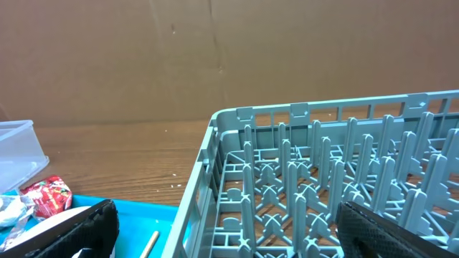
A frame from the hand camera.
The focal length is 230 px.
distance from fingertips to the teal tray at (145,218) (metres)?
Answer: 0.291 metres.
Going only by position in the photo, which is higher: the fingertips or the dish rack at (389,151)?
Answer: The dish rack at (389,151).
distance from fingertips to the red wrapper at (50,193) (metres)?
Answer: 0.411 metres.
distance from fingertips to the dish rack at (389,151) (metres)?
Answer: 0.396 metres.
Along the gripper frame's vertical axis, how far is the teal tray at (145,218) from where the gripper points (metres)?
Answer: Down by 0.191 metres.
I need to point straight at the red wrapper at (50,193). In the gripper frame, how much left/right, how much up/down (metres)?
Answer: Left by 0.291 metres / down by 0.184 metres.
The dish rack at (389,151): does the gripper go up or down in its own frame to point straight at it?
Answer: Down.
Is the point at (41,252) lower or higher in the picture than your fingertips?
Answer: Lower.
